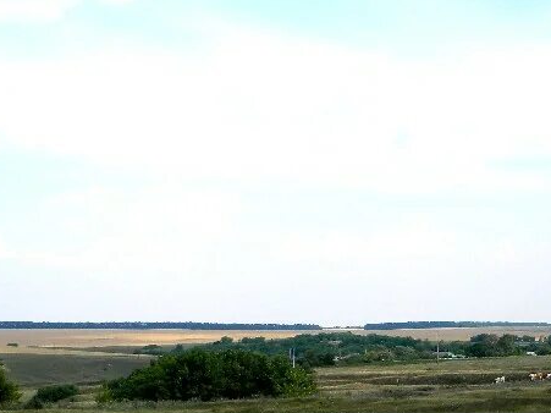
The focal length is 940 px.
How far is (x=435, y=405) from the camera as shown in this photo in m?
43.2

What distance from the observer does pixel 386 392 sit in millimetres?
58578

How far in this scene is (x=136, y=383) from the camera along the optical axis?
60344 millimetres

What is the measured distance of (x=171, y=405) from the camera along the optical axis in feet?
153

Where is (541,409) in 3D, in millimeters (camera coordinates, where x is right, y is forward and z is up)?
(11780, 41020, -8999)

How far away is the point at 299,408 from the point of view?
4300 centimetres

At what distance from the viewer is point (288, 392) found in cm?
6122

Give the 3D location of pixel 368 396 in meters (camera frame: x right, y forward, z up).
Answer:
(5.39, 54.14, -11.04)

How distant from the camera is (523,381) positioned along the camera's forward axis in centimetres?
7245

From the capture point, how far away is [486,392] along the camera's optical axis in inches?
2109

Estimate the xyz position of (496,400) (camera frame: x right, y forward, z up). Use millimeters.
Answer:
(10794, 45344, -9455)

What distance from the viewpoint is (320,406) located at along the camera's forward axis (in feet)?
144
